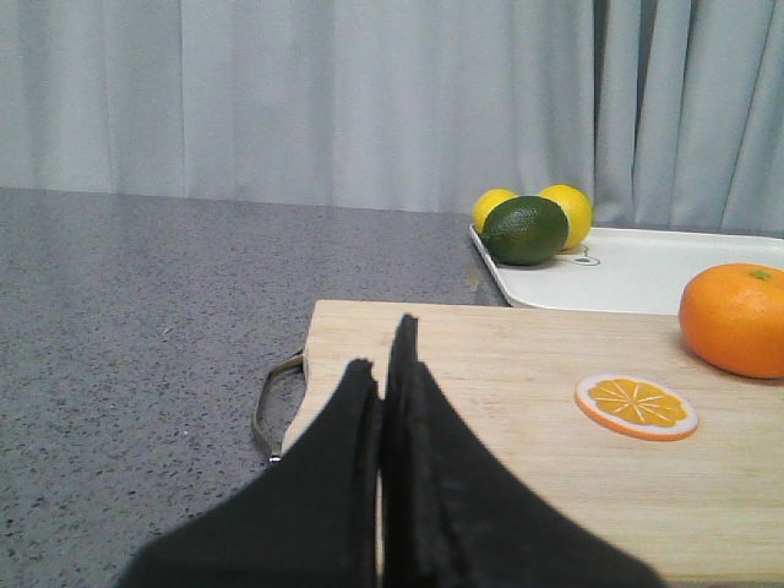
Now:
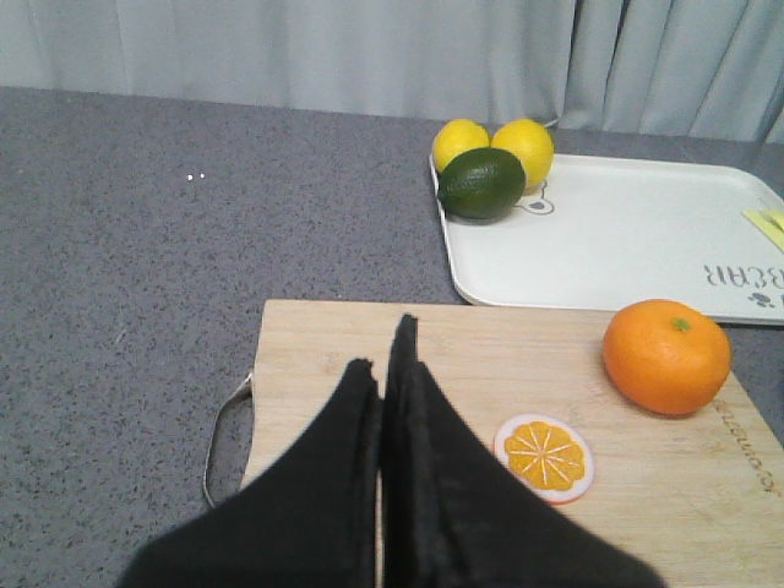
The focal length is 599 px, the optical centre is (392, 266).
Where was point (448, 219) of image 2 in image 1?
[495, 262]
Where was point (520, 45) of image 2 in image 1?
[545, 142]
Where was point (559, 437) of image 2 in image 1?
[649, 391]
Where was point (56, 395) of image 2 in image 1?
[98, 366]
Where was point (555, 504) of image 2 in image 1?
[657, 439]
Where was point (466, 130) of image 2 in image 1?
[503, 194]
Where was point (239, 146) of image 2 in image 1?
[286, 225]
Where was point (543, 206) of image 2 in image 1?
[588, 260]
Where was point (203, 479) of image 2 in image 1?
[252, 428]
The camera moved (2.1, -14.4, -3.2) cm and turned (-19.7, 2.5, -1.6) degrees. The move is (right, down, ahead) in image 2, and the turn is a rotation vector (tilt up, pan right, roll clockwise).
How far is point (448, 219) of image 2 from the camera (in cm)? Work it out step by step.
Same point in image 1: (495, 262)
Lens distortion: small
Corrected for the turn = (495, 262) rotated by (19.7, -2.5, 1.6) degrees = (477, 51)
Shift in y = 51 - 219 = -168 px
Pixels from centre = 51 - 266 = -215 px
Depth = (focal length * move down - pixels from centre * move ahead) / shift = (599 * (-14.4) - (-215) * (-3.2)) / (-168) = (-8625.6 - 688) / (-168) = -9313.6 / (-168) = 55.4 cm
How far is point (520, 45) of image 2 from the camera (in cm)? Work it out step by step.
Same point in image 1: (545, 142)
Lens distortion: small
Corrected for the turn = (545, 142) rotated by (19.7, -2.5, 1.6) degrees = (544, -92)
Shift in y = -92 - 45 = -137 px
Pixels from centre = -92 - 266 = -358 px
Depth = (focal length * move down - pixels from centre * move ahead) / shift = (599 * (-14.4) - (-358) * (-3.2)) / (-137) = (-8625.6 - 1145.6) / (-137) = -9771.2 / (-137) = 71.3 cm
